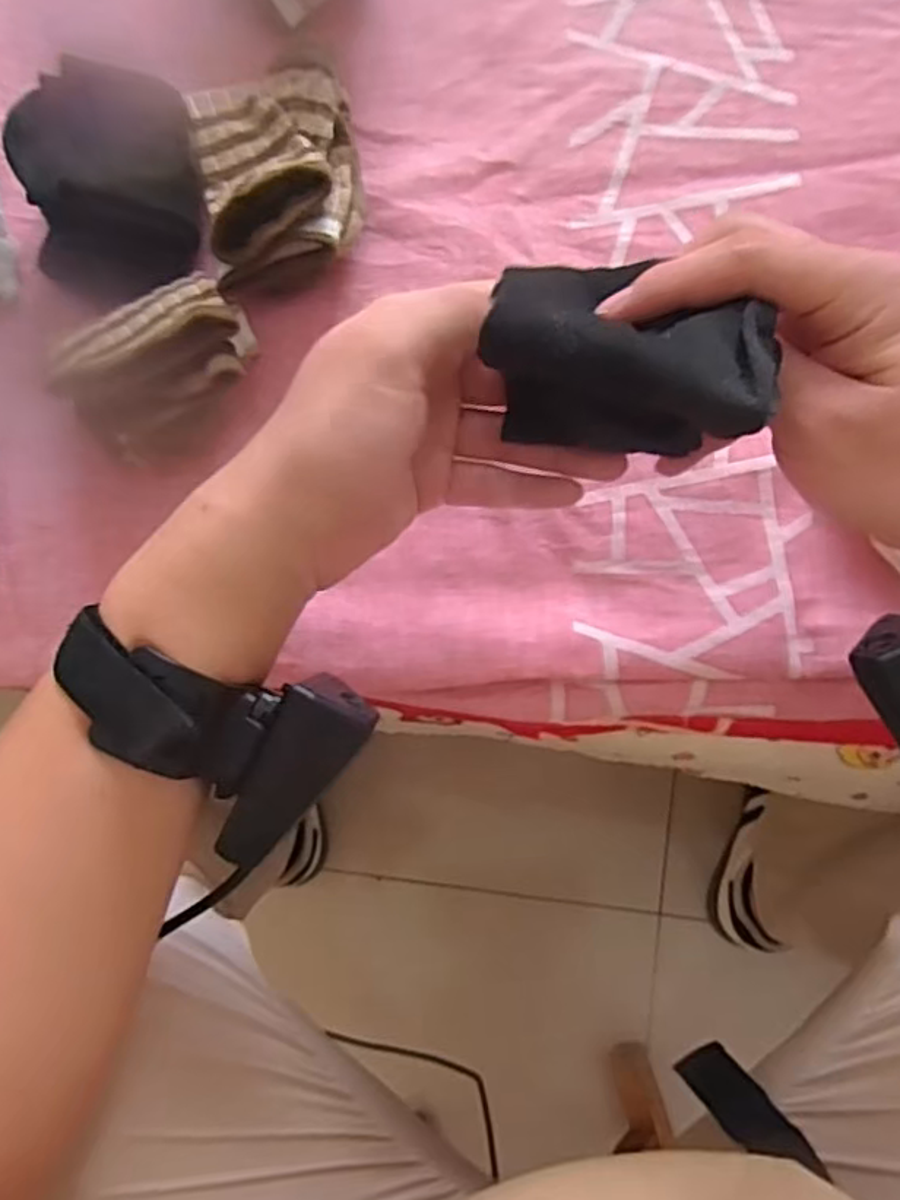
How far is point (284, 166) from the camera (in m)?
0.371
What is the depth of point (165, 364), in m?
0.352
